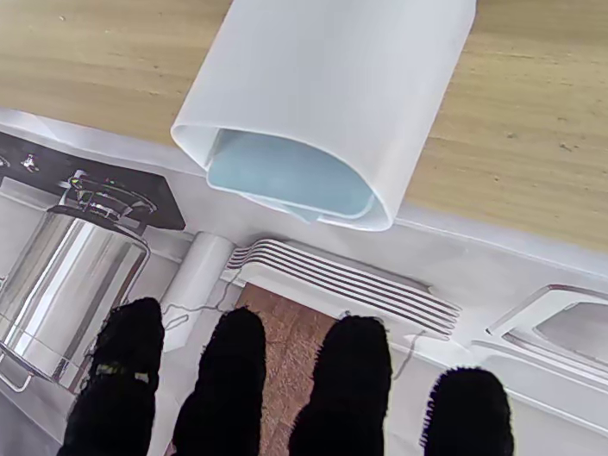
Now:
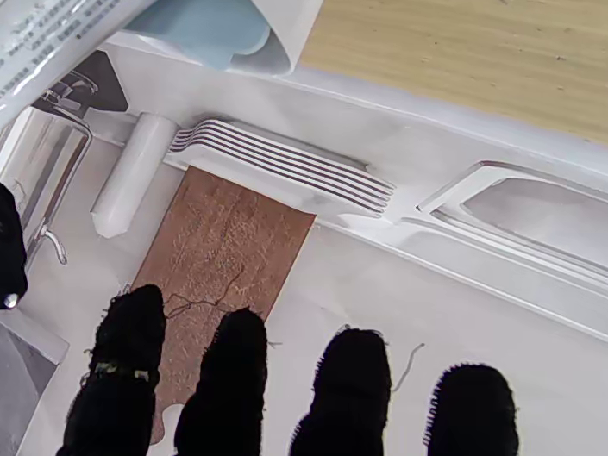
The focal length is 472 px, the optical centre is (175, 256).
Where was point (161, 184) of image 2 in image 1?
[219, 300]
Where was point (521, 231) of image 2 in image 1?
[604, 358]
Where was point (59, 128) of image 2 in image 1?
[118, 243]
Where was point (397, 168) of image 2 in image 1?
[461, 290]
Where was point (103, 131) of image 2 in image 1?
[161, 247]
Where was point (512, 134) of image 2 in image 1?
[579, 259]
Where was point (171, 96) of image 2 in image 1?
[227, 217]
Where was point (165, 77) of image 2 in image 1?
[221, 199]
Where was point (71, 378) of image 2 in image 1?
out of view
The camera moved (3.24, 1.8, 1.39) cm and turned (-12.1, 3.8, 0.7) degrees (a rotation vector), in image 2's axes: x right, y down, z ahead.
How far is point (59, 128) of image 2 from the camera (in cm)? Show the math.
Match in image 1: (118, 243)
Lens distortion: small
With the camera's turn undone = (118, 243) rotated by (12.1, -3.8, -0.7) degrees = (83, 141)
Shift in x = 83 − 59 = 24 px
Pixels from centre = 83 − 175 = -92 px
Depth = (focal length × move right − pixels from centre × move ahead) ÷ shift = (472 × 3.24 − (-92) × 1.39) ÷ 24 = (1529.28 − (-127.88)) ÷ 24 = 1657.16 ÷ 24 = 69.0 cm
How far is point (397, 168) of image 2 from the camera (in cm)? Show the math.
Match in image 1: (461, 290)
Lens distortion: small
With the camera's turn undone = (461, 290) rotated by (12.1, -3.8, -0.7) degrees = (422, 187)
Shift in x = 422 − 397 = 25 px
Pixels from centre = 422 − 175 = 247 px
Depth = (focal length × move right − pixels from centre × move ahead) ÷ shift = (472 × 3.24 − 247 × 1.39) ÷ 25 = (1529.28 − 343.33) ÷ 25 = 1185.95 ÷ 25 = 47.4 cm
